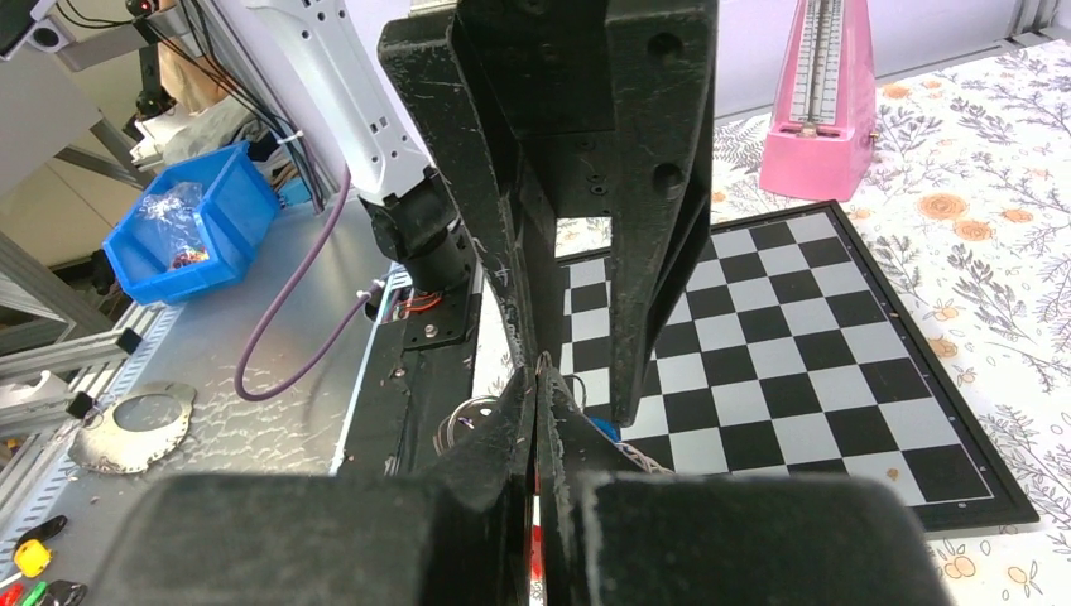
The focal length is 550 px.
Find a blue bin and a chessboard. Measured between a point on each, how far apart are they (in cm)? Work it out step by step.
Blue bin: pixel (235, 211), depth: about 78.7 cm
Chessboard: pixel (797, 385), depth: about 40.1 cm
Gap in the image plane: about 66.2 cm
Depth gap = 78.7 - 40.1 = 38.6 cm
Straight-line distance = sqrt(gap in the image plane^2 + depth gap^2) = sqrt(66.2^2 + 38.6^2) = 76.6 cm
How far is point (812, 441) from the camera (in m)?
0.370
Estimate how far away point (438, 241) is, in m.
0.579
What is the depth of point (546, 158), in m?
0.168
